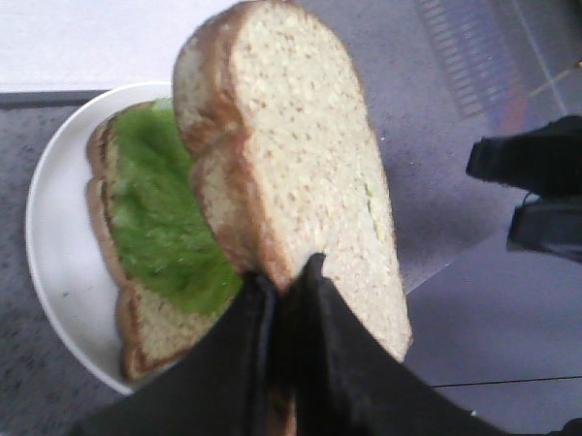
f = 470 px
Between the point at 250,387 and the thick bread seen at 302,155, the one lying at greater depth is the thick bread seen at 302,155.
Along the camera's viewing axis, the point at 348,407 is 6.8 centimeters out.
Of the point at 315,90 and the point at 155,264, the shallower in depth is the point at 315,90.
From the camera's viewpoint, the farther of the point at 79,11 and the point at 378,83 is the point at 378,83.
distance from the thick bread seen at 302,155 to the point at 315,90 is roughly 2.5 centimeters
The point at 250,387 lies at a distance from the point at 348,407 of about 1.4 centimeters.
